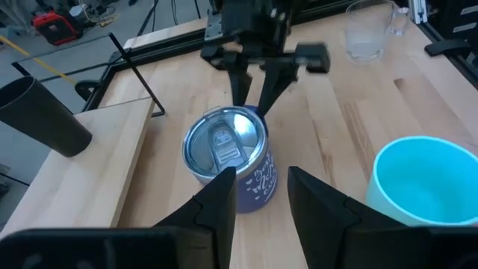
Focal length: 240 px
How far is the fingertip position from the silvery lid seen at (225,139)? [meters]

~0.175 m

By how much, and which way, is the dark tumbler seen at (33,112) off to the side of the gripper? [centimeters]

left by 31.3 cm

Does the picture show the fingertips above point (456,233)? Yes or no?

yes

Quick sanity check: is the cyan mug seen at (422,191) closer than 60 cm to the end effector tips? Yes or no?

yes

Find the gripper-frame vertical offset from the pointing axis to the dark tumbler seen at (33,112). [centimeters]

down by 3.0 cm

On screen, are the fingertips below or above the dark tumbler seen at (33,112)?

below

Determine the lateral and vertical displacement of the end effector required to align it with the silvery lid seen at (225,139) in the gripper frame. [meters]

left by 0.029 m and down by 0.043 m

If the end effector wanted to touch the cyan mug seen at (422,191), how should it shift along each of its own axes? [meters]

right by 0.193 m, down by 0.094 m and forward by 0.136 m

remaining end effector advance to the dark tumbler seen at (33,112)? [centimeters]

~24.2 cm

